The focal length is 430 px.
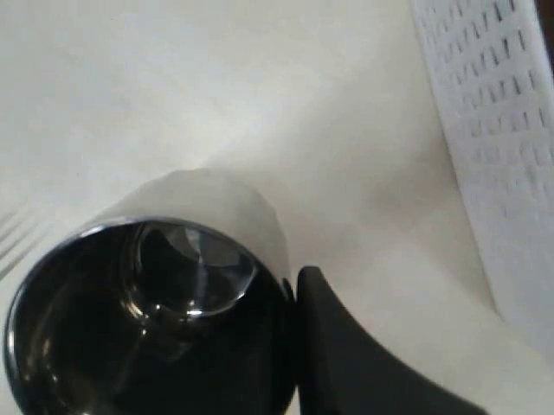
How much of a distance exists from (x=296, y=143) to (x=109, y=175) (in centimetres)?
8.6

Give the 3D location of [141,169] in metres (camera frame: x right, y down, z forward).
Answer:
(-0.061, -0.010, 0.193)

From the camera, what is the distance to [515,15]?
106 mm

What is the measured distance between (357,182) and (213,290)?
7.7 cm

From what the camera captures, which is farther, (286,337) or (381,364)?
(286,337)

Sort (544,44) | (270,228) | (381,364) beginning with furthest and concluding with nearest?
(270,228) → (544,44) → (381,364)

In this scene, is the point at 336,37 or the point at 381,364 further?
the point at 336,37

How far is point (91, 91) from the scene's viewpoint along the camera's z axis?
19.2cm

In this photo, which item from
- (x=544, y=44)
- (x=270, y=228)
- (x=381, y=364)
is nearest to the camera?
(x=381, y=364)

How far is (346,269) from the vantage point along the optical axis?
0.626 feet

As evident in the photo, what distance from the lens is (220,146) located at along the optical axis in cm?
19.1

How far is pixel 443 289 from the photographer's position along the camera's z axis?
7.45 inches

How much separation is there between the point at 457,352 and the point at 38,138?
210mm

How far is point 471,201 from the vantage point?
176 millimetres

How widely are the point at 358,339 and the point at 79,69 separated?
17.3cm

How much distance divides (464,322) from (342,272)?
5.7 centimetres

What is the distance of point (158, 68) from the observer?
7.49 inches

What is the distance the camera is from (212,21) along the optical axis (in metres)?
0.188

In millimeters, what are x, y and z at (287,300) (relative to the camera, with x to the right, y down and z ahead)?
(3, 27, 105)

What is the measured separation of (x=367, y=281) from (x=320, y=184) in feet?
0.158

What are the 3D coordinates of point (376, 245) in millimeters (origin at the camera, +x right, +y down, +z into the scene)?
(45, 24, 190)

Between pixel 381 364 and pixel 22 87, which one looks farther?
pixel 22 87

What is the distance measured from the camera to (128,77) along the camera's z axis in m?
0.191
